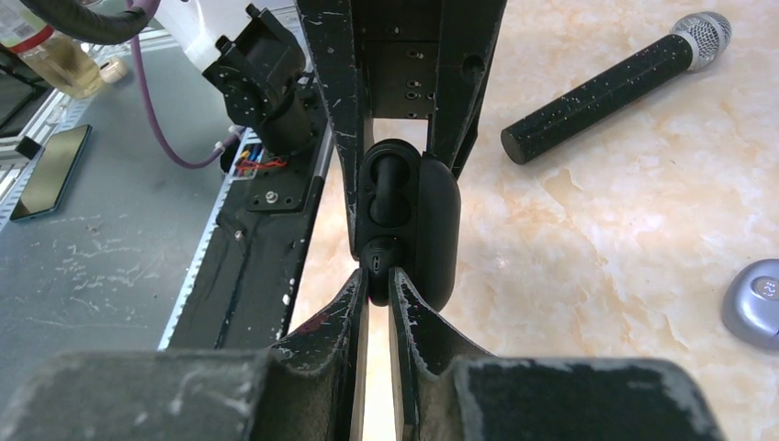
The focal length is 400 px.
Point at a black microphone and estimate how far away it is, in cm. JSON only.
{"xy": [691, 46], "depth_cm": 36.2}
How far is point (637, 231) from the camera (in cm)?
32.7
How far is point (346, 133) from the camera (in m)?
0.153
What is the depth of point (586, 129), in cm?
39.1
